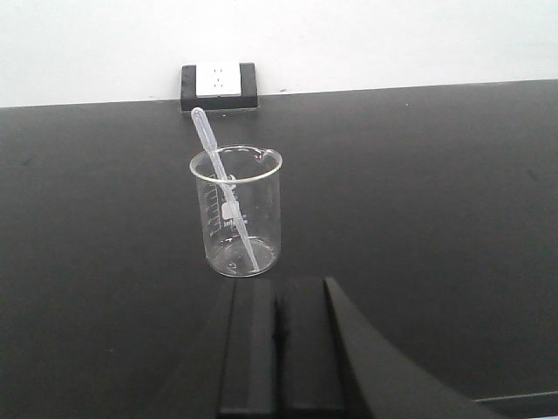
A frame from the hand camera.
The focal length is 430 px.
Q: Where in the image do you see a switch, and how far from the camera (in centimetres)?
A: The camera can't see the switch from here.
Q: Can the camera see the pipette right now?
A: yes
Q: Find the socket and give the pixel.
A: (220, 82)
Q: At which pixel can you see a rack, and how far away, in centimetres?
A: I can't tell, because I don't see any rack.
